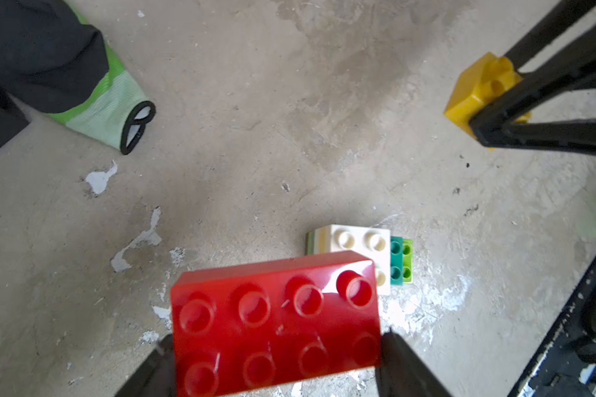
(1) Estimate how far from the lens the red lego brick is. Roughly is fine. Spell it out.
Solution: nine centimetres
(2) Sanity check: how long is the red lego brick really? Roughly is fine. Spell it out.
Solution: six centimetres
